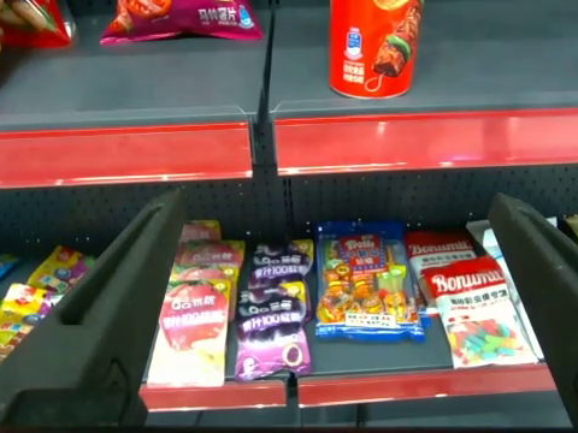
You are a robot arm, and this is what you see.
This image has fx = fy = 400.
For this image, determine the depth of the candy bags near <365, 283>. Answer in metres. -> 0.630 metres
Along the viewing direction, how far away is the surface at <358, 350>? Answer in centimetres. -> 57.4 centimetres
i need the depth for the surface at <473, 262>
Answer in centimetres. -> 63.9 centimetres
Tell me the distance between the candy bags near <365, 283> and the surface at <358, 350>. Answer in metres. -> 0.109 metres
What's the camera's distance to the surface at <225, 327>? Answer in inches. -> 23.5 inches
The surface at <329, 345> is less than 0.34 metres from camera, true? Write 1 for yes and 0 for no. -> 0
